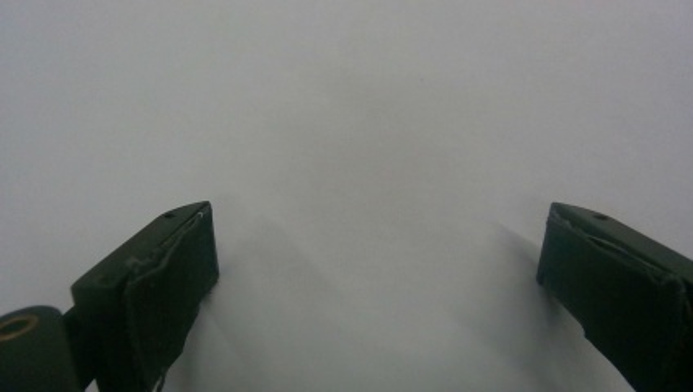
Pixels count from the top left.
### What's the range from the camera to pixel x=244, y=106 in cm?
That's 13.4 centimeters.

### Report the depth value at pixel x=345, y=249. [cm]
12.0 centimeters.

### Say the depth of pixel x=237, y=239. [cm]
Roughly 12.1 centimeters from the viewpoint.

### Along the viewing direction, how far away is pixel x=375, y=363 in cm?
It's about 10.6 centimeters away.

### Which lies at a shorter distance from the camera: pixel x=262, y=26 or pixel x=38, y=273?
The closer one is pixel x=38, y=273.

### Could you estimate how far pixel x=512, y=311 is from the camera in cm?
11.1 centimeters, roughly.

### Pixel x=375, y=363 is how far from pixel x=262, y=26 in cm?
roughly 13.6 centimeters

